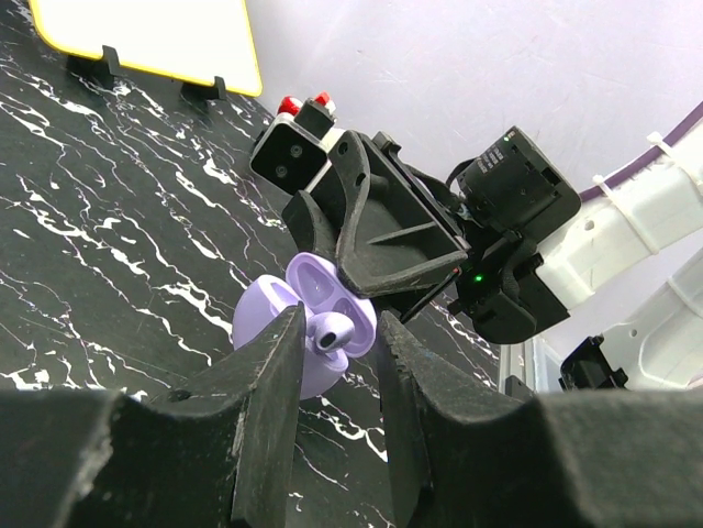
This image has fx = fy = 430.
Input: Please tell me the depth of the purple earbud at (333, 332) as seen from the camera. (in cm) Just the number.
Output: 15
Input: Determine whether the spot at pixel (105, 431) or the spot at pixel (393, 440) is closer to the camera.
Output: spot at pixel (105, 431)
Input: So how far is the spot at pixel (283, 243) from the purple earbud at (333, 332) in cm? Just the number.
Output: 32
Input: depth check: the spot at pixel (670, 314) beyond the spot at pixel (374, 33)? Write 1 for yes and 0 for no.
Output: 0
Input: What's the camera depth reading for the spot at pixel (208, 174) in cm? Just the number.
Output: 46
